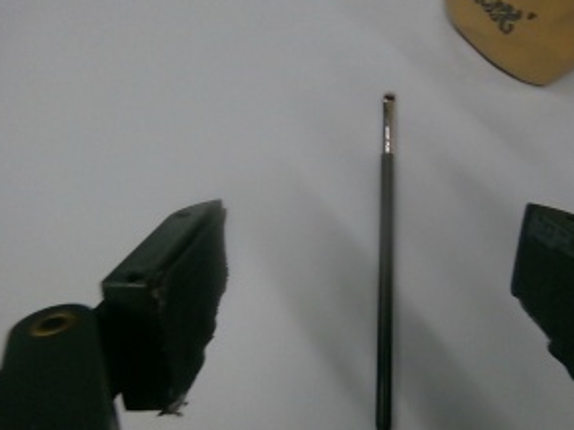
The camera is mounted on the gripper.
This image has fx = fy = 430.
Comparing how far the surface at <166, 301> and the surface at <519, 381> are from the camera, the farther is the surface at <519, 381>.
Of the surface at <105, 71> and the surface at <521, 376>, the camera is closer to the surface at <521, 376>.
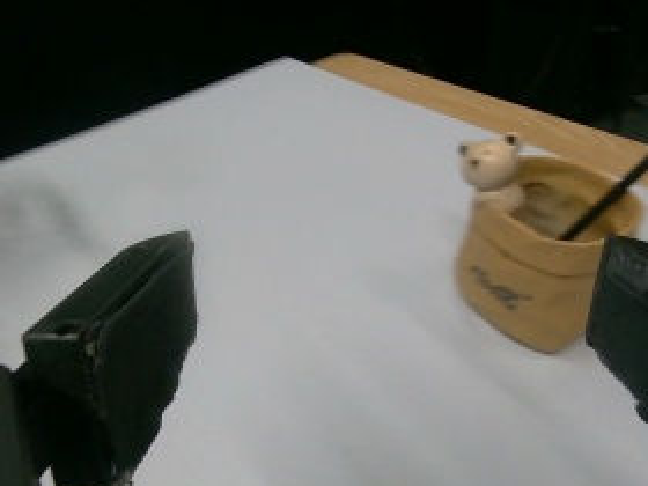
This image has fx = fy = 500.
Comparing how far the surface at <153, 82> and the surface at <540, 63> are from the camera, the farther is the surface at <540, 63>.
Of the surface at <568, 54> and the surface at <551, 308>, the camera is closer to the surface at <551, 308>.
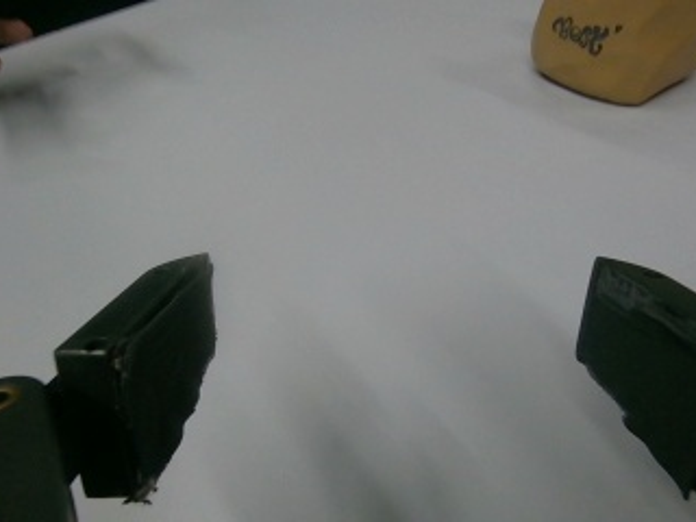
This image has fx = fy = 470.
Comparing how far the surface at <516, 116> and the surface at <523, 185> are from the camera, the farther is the surface at <516, 116>.
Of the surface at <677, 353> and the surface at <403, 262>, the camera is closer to the surface at <677, 353>.
